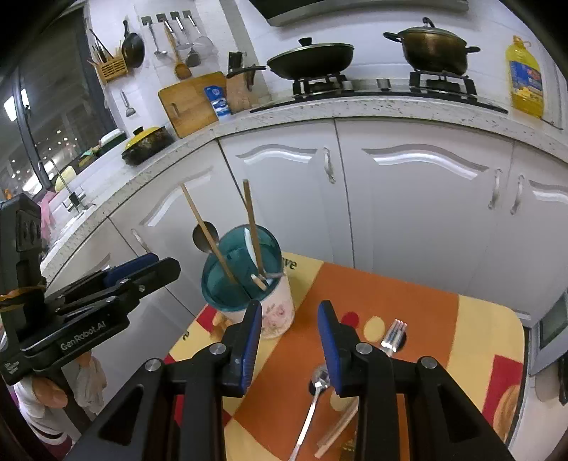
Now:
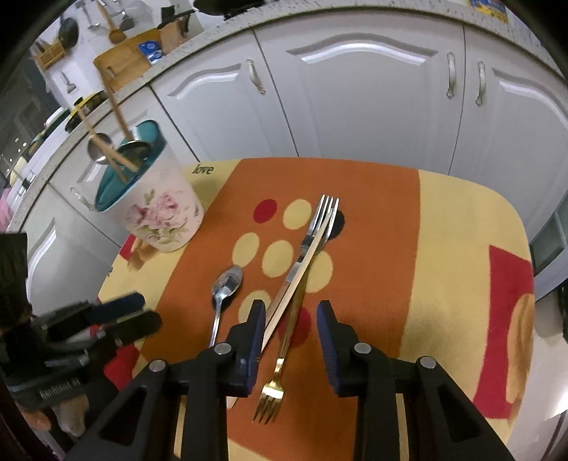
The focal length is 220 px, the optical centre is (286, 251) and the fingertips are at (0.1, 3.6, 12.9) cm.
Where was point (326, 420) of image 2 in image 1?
out of view
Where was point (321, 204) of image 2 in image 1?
[393, 326]
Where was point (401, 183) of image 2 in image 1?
[445, 306]
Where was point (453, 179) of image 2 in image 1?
[481, 301]
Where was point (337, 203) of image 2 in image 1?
[404, 326]
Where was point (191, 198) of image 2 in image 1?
[291, 302]
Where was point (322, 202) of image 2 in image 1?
[394, 325]
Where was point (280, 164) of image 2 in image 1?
[358, 277]
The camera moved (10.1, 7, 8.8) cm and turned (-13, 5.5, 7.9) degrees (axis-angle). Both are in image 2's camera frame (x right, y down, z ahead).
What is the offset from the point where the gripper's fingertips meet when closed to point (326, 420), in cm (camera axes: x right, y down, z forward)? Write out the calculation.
Same point in image 1: out of view, so can't triangulate
Estimated depth ≈ 12.9 cm
Right of the camera ≈ 3.0 cm
Down from the camera ≈ 12.8 cm
From the fingertips = (right, down, depth) − fingertips = (3.0, 12.8, 12.9) − (0.1, 3.6, 12.9) = (2.9, 9.2, 0.0) cm
Between the fingers? no
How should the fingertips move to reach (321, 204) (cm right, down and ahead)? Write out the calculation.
Same point in image 1: (393, 326)
Lens distortion: too large to triangulate
Estimated depth ≈ 22.1 cm
Right of the camera ≈ 3.6 cm
Down from the camera ≈ -4.9 cm
From the fingertips = (right, down, depth) − fingertips = (3.6, -4.9, 22.1) − (0.1, 3.6, 12.9) = (3.5, -8.5, 9.2) cm
Between the fingers? no
